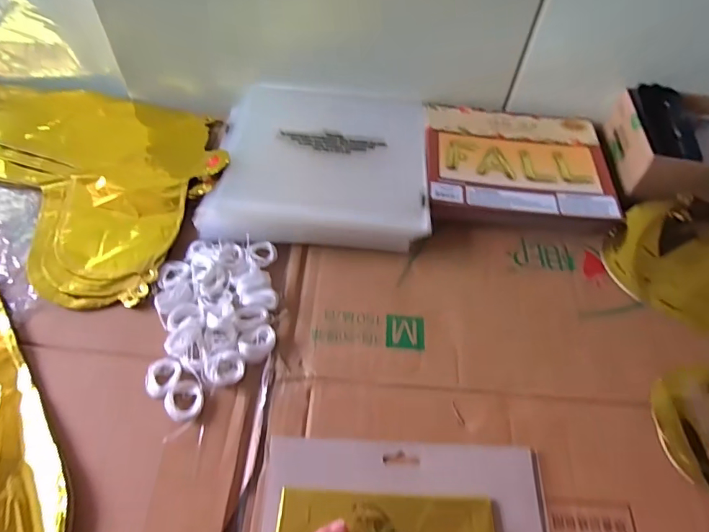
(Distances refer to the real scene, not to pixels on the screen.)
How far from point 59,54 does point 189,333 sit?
0.534 meters

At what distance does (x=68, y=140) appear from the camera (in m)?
0.539

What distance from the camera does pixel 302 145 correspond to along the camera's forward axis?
51.6 centimetres

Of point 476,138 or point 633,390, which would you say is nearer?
point 633,390

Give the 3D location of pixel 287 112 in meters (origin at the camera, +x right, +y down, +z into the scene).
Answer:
(-0.078, -0.176, 0.543)

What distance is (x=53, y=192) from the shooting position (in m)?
0.488

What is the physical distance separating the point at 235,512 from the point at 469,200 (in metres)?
0.344

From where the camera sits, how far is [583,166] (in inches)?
20.29

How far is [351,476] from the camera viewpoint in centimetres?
34.4

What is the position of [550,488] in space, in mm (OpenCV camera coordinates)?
(144, 163, 347)

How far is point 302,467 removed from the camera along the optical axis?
346mm

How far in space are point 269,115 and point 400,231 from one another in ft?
0.696

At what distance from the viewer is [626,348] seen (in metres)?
0.415

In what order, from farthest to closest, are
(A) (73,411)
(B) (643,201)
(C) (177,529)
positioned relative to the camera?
(B) (643,201) > (A) (73,411) > (C) (177,529)

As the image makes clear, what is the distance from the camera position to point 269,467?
0.345m

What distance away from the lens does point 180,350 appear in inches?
15.15

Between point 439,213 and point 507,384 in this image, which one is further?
point 439,213

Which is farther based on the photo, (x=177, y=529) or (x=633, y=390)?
(x=633, y=390)

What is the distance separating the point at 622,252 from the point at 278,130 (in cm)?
38.5

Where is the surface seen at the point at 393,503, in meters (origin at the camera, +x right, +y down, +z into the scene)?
(0.028, 0.168, 0.335)

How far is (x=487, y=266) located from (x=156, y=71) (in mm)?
453

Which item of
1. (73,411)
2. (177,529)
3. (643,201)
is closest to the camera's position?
(177,529)

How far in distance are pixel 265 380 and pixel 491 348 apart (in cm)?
19.4
